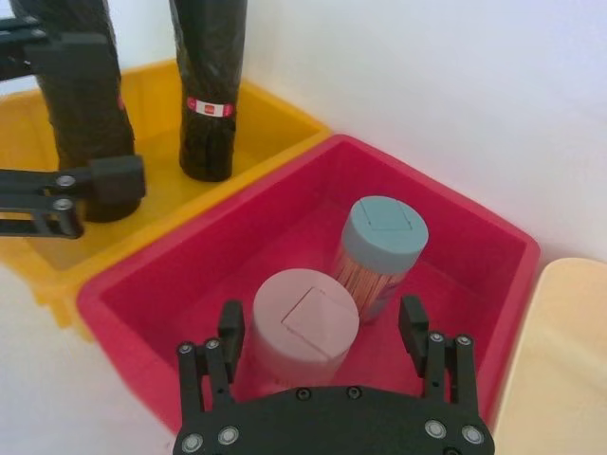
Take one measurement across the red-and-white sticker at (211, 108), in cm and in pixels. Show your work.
Actual size ≈ 3.4 cm
Endpoints: (188, 104), (233, 112)
Size in the image = √((233 - 188)² + (112 - 104)²) = 46 px
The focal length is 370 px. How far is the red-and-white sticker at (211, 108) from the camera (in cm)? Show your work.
Distance = focal length × actual size / size in the image = 370 × 3.4 / 46 = 27.3 cm
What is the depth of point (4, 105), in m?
0.242
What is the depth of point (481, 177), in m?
0.277
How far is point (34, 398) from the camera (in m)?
0.195
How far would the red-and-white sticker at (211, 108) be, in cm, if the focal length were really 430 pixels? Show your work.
Distance = focal length × actual size / size in the image = 430 × 3.4 / 46 = 31.8 cm
